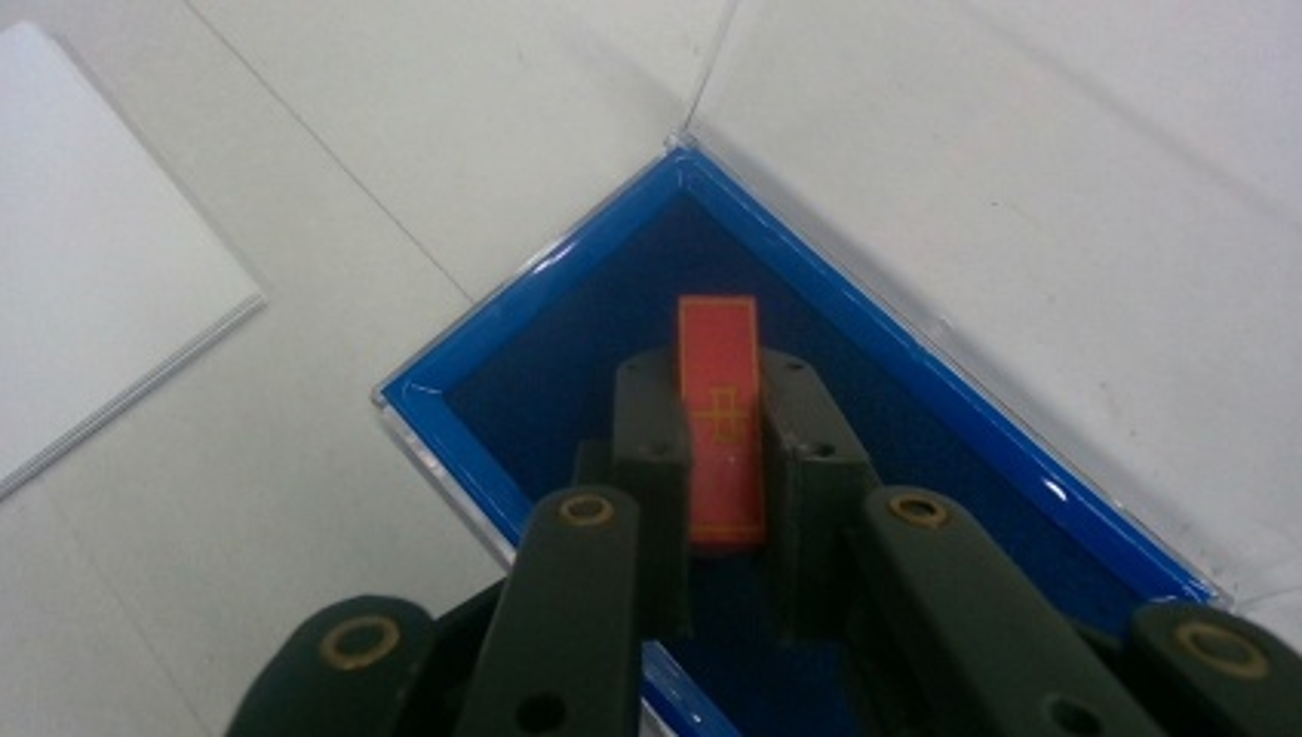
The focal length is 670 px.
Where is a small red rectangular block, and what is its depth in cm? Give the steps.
Pixel: (723, 330)
Endpoints: (717, 295), (723, 547)
Size in pixels = √((723 - 717)² + (547 - 295)²) = 252 px
Real size ≈ 3.5 cm
Depth = focal length × real size / size in pixels = 670 × 3.5 / 252 = 9.3 cm
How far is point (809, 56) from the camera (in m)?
0.174
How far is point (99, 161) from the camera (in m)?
0.161
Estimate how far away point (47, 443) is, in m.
0.139
